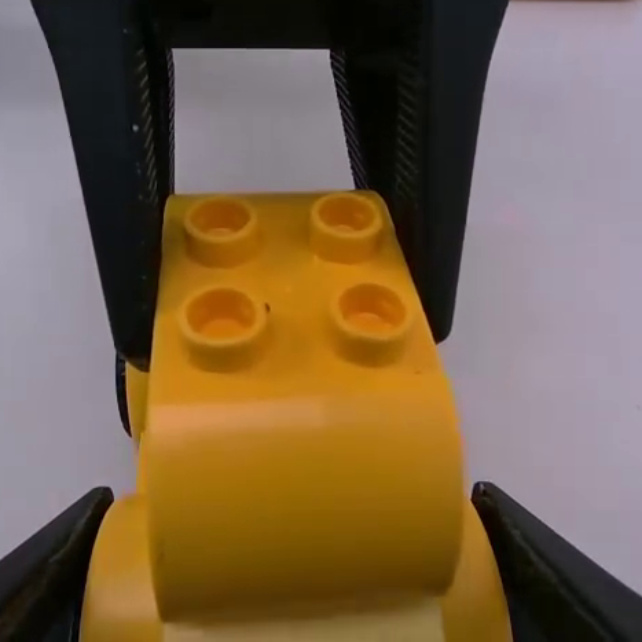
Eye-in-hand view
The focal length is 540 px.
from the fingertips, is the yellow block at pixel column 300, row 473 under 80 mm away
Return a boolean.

True

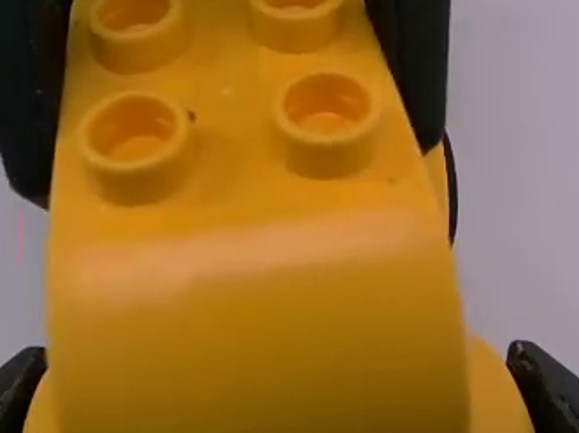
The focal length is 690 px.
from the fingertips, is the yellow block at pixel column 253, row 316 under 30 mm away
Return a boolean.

False

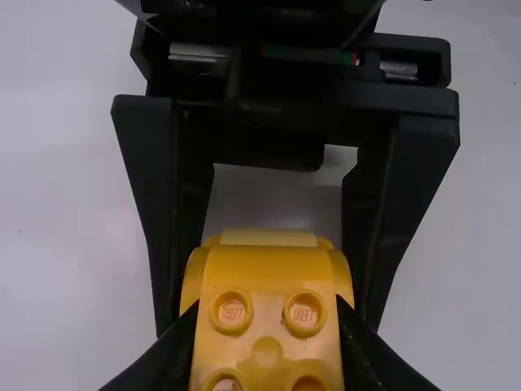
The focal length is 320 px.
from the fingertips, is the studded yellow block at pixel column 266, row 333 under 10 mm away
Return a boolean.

False

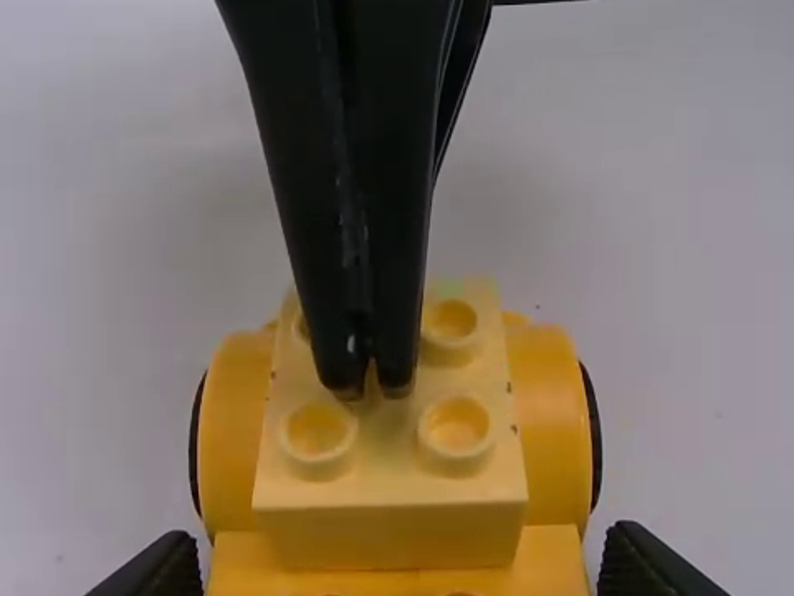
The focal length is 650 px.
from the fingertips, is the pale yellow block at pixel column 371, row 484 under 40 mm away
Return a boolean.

True

